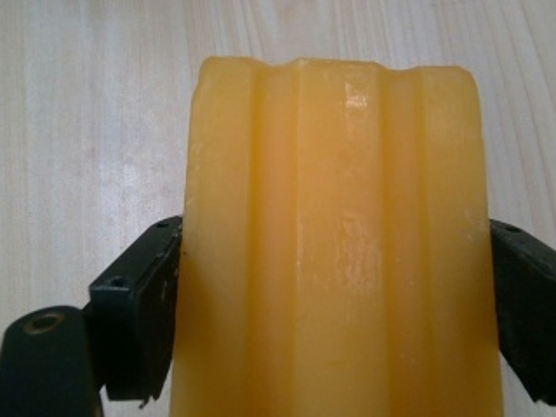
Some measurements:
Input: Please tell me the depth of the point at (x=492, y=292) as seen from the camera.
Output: 3.1 in.
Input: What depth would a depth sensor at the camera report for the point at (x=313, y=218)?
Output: 3.1 in.
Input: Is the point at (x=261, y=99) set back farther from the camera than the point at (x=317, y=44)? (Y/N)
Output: N.
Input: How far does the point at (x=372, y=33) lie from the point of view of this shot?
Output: 7.7 in.
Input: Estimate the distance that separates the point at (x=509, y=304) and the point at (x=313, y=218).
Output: 1.8 in.
